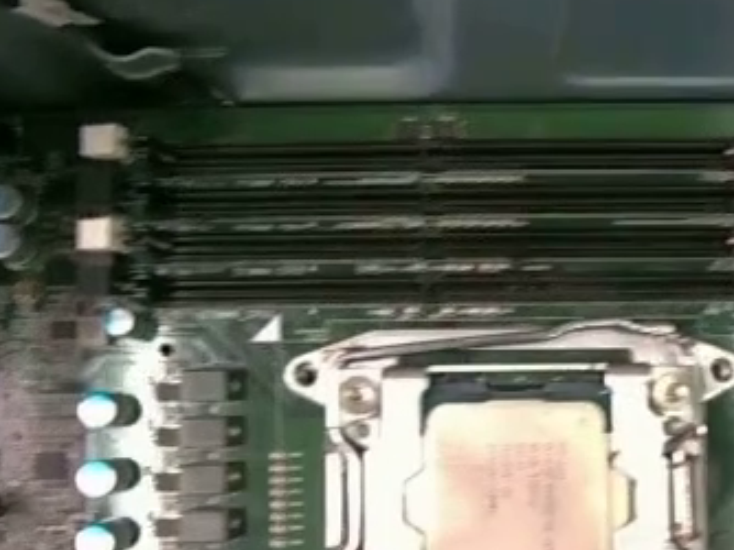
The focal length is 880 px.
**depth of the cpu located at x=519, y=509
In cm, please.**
Maybe 18.1 centimeters.

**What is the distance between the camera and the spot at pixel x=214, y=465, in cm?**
I'd say 19.2 centimeters.

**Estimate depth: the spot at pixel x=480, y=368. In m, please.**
Somewhere near 0.191 meters.

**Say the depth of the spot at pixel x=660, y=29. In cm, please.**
Looks like 17.1 centimeters.

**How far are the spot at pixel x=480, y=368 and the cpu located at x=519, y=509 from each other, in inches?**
Roughly 1.3 inches.

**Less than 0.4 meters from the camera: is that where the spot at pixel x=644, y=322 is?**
yes

